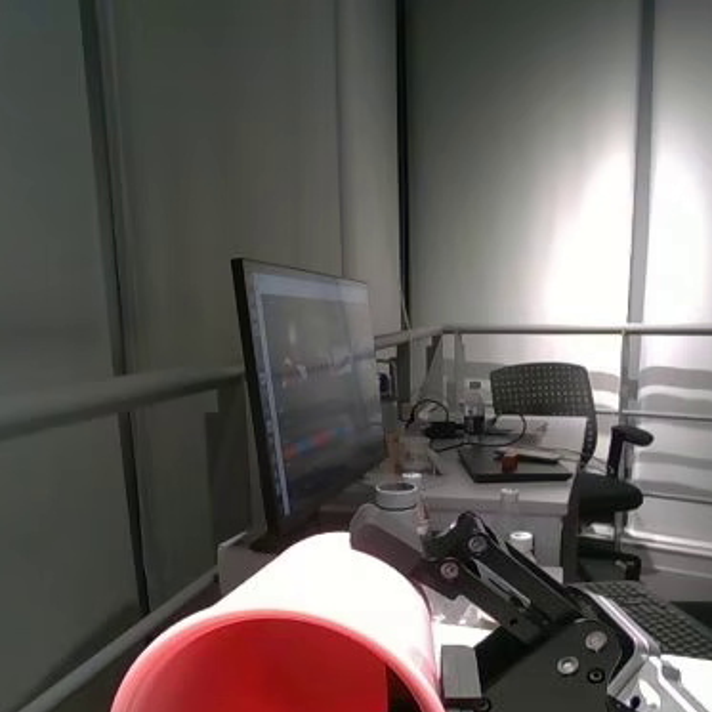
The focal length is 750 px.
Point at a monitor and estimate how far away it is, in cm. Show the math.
Position in the image: (306, 323)
Endpoints: (298, 269), (328, 497)
Size in the image = √((328 − 298)² + (497 − 269)²) = 230 px
True size ≈ 36.6 cm
Depth = focal length × true size / size in the image = 750 × 36.6 / 230 = 119.3 cm
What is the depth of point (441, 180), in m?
3.116
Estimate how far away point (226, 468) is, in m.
1.351
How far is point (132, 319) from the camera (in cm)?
129.2
